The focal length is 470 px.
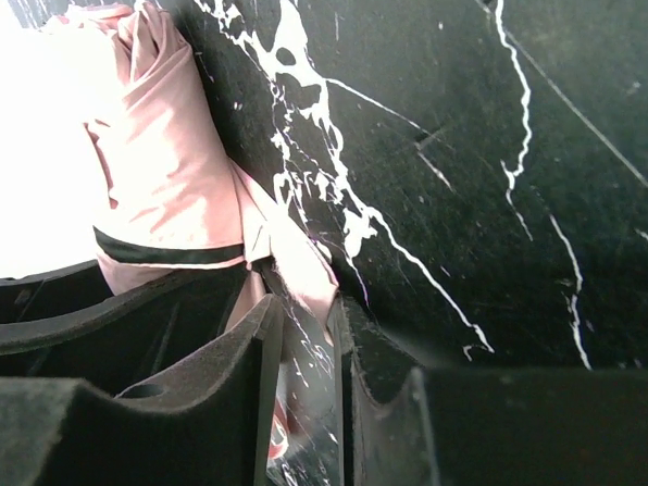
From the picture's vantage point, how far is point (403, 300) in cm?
12.4

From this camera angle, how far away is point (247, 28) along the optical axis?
13.5 cm

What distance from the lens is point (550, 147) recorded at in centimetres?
7.2

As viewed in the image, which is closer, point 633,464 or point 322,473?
point 633,464

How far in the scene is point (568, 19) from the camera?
0.206 ft

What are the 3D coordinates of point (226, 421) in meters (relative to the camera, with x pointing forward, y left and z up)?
(0.074, 0.015, -0.028)

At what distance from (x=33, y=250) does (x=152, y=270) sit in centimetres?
57.8

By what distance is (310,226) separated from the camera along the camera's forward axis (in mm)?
152

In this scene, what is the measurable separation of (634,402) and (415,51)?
7.2cm

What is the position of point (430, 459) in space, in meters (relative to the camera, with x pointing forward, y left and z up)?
(0.035, -0.008, -0.016)

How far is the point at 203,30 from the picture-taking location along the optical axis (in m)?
0.161

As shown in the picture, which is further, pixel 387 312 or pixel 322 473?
pixel 322 473

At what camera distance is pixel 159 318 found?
17.8 centimetres

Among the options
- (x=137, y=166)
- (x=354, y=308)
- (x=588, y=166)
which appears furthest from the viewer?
(x=137, y=166)

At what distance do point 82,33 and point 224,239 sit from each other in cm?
8.0

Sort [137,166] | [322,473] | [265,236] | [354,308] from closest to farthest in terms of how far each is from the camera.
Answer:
1. [354,308]
2. [137,166]
3. [265,236]
4. [322,473]

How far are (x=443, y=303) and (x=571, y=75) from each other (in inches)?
2.32

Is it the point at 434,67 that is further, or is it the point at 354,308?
the point at 354,308

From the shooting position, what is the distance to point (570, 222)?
0.244ft

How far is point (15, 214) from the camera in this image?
2.117 feet

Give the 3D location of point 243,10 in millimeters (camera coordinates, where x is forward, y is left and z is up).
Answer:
(133, 23, 65)

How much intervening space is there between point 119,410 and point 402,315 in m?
0.095

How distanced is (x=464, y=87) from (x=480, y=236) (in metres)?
0.029
